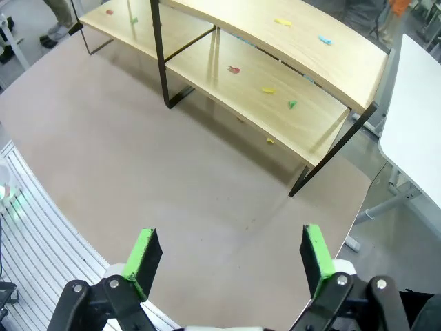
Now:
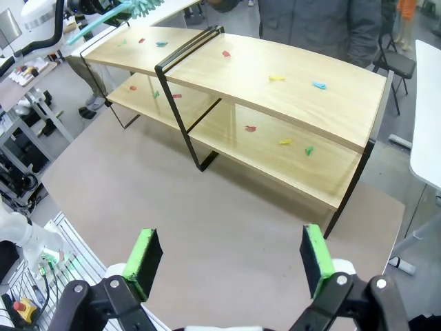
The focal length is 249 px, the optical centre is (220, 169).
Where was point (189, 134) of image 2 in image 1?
[166, 64]
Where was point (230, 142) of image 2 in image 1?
[210, 80]
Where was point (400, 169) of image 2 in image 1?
[357, 148]
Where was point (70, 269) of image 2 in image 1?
[15, 207]
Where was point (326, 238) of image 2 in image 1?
[292, 196]
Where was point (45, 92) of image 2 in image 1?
[9, 18]
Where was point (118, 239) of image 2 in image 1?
[70, 173]
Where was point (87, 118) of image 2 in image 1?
[47, 47]
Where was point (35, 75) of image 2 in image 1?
out of view
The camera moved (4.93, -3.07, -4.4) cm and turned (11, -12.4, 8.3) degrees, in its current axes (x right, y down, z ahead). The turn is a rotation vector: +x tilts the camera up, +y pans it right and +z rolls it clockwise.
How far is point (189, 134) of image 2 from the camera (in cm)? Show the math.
Same point in image 1: (166, 64)
Lens distortion: too large to triangulate
Depth ≈ 61.7 cm
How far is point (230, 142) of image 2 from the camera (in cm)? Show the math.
Same point in image 1: (210, 80)
Lens distortion: too large to triangulate
Depth ≈ 57.7 cm
